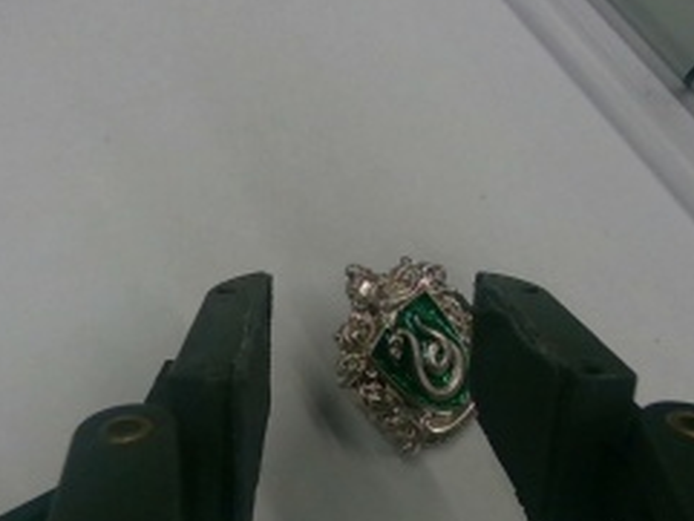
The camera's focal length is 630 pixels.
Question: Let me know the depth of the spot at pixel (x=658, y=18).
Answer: 7 inches.

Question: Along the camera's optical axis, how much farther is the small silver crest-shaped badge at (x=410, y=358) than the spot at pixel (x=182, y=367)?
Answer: 2 inches.

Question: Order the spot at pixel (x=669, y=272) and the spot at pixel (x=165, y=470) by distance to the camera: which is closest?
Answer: The spot at pixel (x=165, y=470).

